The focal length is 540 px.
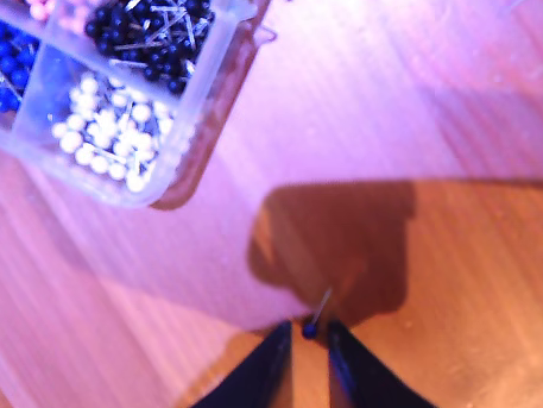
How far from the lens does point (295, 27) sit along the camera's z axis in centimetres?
11.9

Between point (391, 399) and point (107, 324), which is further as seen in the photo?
point (107, 324)

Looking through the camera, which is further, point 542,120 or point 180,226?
point 180,226

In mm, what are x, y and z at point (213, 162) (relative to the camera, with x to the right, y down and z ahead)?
(-14, -10, 129)

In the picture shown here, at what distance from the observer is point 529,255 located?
0.386 ft

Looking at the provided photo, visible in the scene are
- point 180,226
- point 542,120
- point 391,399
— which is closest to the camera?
point 391,399

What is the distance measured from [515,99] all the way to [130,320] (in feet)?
0.35

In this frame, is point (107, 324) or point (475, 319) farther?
point (107, 324)

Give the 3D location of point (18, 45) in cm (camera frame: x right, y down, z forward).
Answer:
(-5.7, -3.6, 12.6)

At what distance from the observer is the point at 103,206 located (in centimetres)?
13.7

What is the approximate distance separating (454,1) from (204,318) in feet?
0.31

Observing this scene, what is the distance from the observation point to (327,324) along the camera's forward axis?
0.13 metres

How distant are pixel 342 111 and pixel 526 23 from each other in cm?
4.1

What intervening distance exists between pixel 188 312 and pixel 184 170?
0.04 metres

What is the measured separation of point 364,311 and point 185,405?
0.06 meters

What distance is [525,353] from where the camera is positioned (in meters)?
0.12

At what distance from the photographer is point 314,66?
0.12 meters

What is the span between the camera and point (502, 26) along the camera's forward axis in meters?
0.11

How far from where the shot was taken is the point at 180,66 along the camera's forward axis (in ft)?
0.39

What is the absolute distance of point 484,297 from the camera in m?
0.12

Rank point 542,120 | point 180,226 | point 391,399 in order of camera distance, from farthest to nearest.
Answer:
point 180,226, point 542,120, point 391,399

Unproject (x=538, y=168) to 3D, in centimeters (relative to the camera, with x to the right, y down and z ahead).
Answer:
(5.7, -0.8, 11.4)

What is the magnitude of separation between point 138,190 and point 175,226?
0.049 ft
